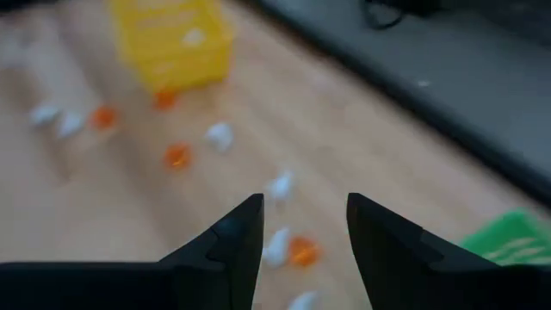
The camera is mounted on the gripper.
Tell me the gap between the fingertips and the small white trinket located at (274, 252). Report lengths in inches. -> 4.8 in
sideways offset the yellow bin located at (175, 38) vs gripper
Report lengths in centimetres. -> left by 14.9 cm
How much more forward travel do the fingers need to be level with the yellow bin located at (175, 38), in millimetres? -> 303 mm
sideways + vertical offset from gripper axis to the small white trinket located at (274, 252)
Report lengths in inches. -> left by 0.6 in; down by 3.6 in
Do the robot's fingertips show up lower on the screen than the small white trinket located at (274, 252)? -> no
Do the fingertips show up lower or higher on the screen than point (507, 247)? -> higher
